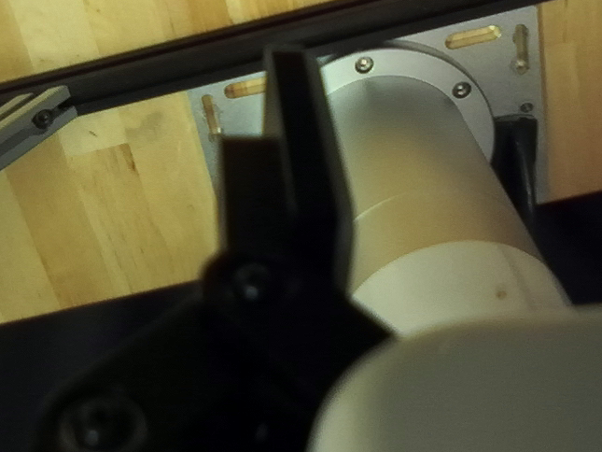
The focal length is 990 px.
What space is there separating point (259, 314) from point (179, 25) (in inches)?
16.35

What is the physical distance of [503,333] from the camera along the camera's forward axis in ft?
0.261

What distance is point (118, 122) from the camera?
523mm

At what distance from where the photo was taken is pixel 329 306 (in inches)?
3.99

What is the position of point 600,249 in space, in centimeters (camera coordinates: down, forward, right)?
(1.3, 68.1, 19.4)

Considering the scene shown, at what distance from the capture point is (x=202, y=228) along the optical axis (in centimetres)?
57.2

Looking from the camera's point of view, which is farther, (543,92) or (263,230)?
(543,92)

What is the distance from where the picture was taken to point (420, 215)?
16.19 inches

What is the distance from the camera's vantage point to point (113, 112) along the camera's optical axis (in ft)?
1.701

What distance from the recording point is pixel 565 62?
0.537 metres

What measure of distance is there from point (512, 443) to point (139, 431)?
1.42 inches

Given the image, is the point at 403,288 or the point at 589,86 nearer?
the point at 403,288

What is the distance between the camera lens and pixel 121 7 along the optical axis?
0.485 metres

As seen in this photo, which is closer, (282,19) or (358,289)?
(358,289)

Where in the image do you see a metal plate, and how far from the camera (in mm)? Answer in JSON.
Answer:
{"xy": [503, 83], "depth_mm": 537}

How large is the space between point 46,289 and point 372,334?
1.680 feet

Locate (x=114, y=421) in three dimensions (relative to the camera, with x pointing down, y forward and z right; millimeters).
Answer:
(18, 93, -17)

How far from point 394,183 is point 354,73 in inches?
3.88
